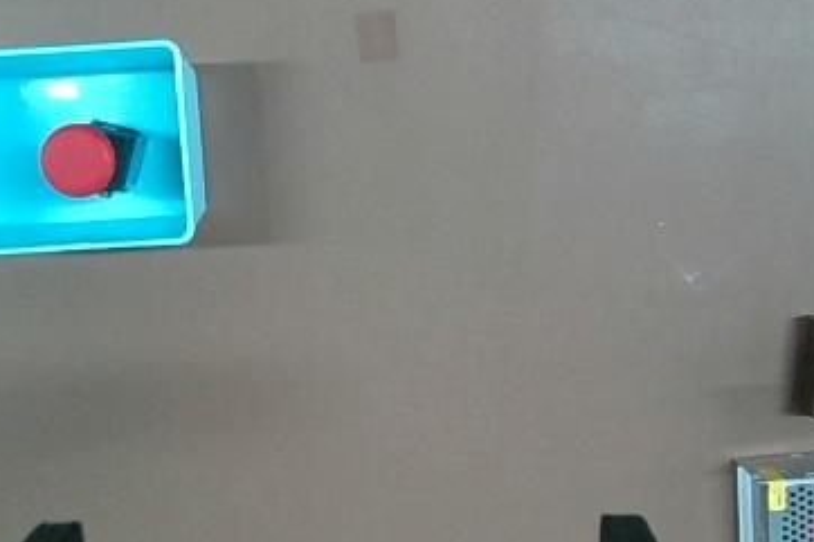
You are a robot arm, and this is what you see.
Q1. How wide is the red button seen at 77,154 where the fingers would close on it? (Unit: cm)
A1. 3.8

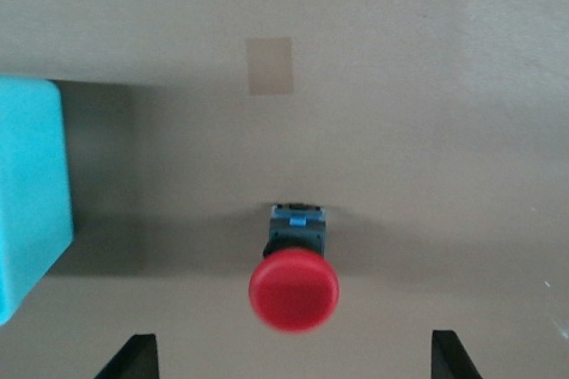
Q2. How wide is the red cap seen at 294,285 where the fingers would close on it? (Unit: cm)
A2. 3.7

